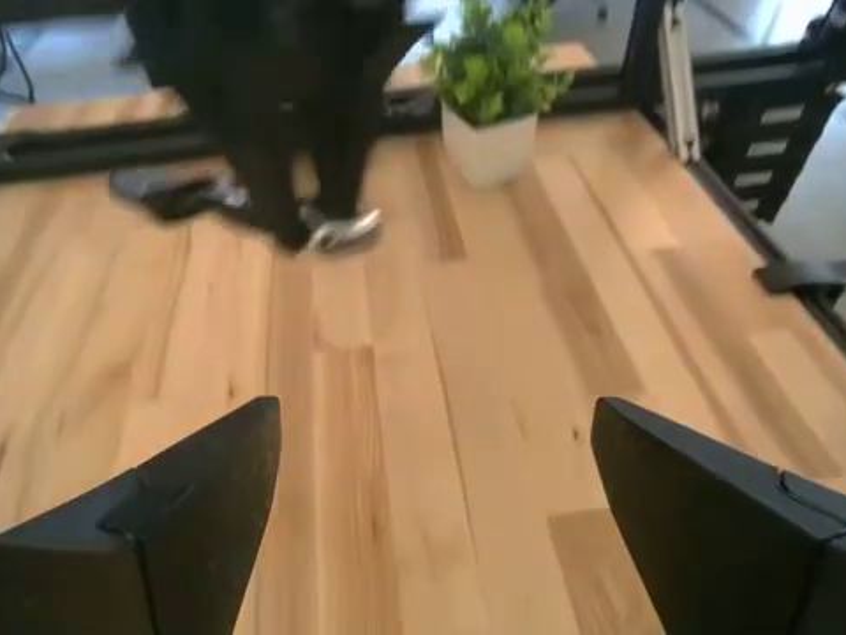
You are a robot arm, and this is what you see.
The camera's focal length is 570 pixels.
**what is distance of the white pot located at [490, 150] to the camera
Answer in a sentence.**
The distance between the lens and the white pot located at [490, 150] is 505 mm.

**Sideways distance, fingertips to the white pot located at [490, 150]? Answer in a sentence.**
The arm's lateral step to align the jaws with the white pot located at [490, 150] is 73 mm right.

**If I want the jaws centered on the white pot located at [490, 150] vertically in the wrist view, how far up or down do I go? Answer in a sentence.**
On the wrist cam picture, the white pot located at [490, 150] is away from where the fingers aim, vertically, by 26 mm up.

